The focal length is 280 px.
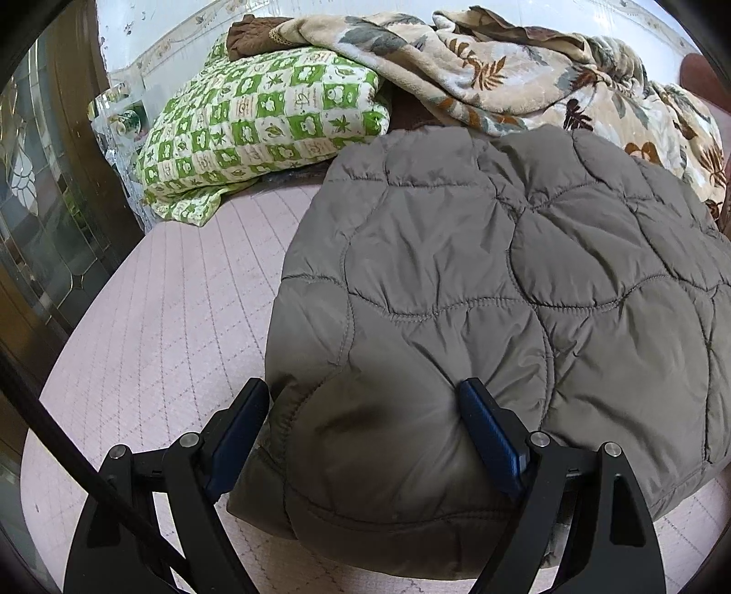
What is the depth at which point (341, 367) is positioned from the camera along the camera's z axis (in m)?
0.11

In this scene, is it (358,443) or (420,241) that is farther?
(420,241)

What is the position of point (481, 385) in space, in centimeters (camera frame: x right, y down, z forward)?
(4.4, 3.0, 9.6)

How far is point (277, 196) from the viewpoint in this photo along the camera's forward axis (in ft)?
1.35

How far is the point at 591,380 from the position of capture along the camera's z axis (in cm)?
8.9

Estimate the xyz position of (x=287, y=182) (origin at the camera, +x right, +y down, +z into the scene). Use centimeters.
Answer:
(-13.2, -21.0, 44.1)

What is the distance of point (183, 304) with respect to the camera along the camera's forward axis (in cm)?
28.0

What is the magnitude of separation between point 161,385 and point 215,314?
0.09m

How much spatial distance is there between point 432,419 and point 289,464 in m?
0.06

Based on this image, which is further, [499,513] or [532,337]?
[532,337]

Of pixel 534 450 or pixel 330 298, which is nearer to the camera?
pixel 534 450

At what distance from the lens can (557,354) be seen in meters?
0.10

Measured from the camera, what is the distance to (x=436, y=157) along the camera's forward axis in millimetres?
186

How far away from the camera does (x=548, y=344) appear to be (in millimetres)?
104

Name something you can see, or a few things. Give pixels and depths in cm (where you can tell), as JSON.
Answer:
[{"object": "glass-panelled door", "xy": [37, 206]}, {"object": "green checked pillow", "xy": [261, 124], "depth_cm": 30.5}, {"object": "crumpled leaf-print blanket", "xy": [503, 78]}, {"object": "pink quilted bed cover", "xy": [174, 320], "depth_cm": 26.3}, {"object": "grey-brown quilted puffer jacket", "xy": [480, 274], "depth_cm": 12.9}]

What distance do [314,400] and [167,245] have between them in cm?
45.6

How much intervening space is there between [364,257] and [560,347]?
0.351ft

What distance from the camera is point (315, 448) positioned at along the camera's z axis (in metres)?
0.10
